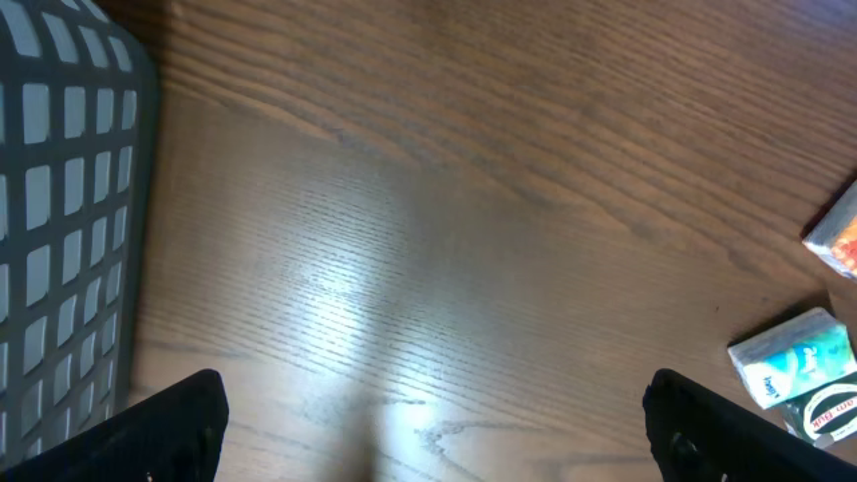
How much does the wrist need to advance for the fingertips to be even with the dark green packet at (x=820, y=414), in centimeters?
18.1cm
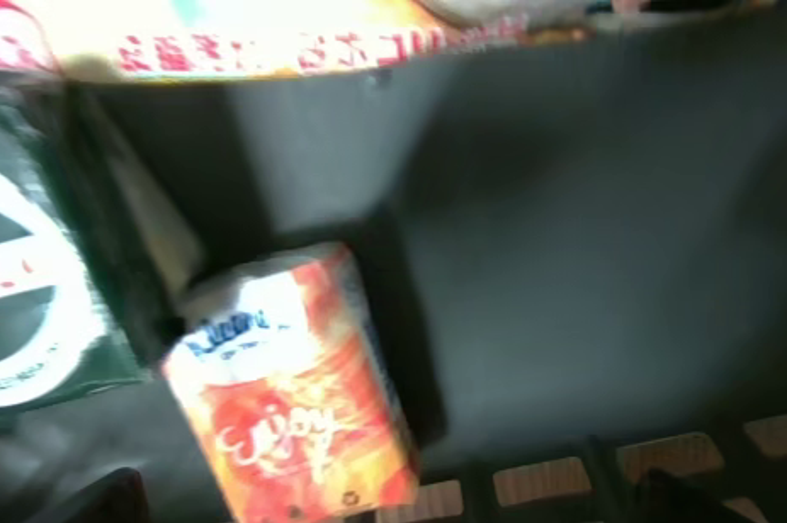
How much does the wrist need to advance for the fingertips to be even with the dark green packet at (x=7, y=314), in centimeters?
2.7cm
